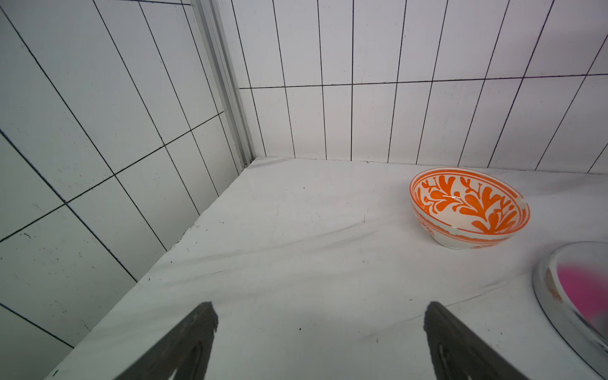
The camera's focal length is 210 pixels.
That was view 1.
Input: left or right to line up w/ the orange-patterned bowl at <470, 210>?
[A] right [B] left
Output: [A]
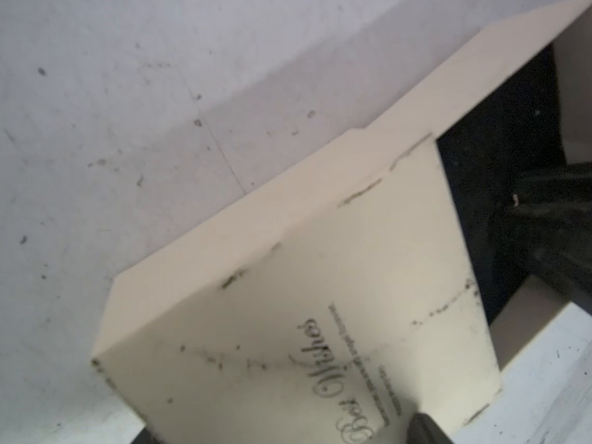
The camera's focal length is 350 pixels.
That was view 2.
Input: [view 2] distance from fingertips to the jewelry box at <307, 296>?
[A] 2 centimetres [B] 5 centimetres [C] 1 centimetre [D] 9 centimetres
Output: [B]
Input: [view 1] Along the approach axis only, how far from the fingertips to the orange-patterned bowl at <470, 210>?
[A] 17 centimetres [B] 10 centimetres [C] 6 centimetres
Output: [A]
